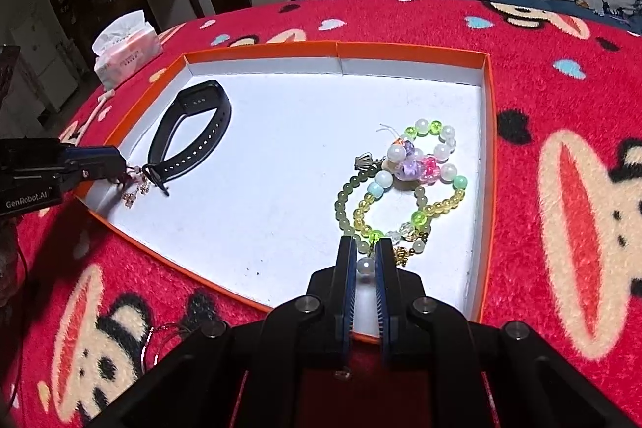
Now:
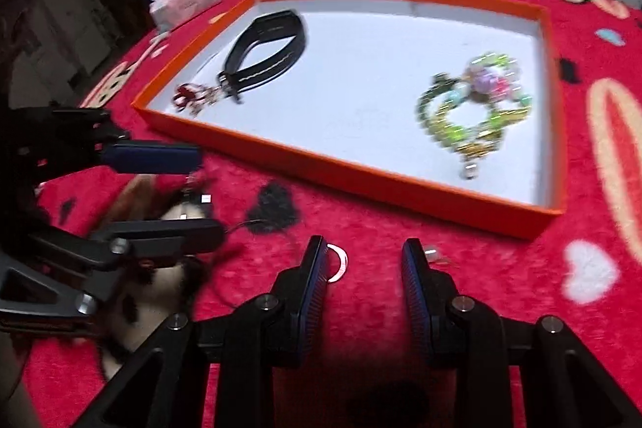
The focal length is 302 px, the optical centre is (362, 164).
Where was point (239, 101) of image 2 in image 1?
[167, 192]
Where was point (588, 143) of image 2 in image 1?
[533, 224]
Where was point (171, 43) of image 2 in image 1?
[113, 105]
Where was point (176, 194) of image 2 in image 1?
[120, 295]
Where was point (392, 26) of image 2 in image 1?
[318, 90]
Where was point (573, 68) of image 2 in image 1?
[523, 122]
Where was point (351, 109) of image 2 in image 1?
[268, 208]
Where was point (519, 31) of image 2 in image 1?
[461, 81]
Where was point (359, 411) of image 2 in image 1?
out of view
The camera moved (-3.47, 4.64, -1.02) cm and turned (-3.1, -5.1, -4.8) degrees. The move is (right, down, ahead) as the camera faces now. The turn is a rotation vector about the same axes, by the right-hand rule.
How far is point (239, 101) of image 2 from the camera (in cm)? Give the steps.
Same point in image 1: (167, 192)
Lens distortion: too large to triangulate
Depth ≈ 21.2 cm
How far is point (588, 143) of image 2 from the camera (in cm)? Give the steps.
Same point in image 1: (533, 224)
Lens distortion: too large to triangulate
Depth ≈ 14.6 cm
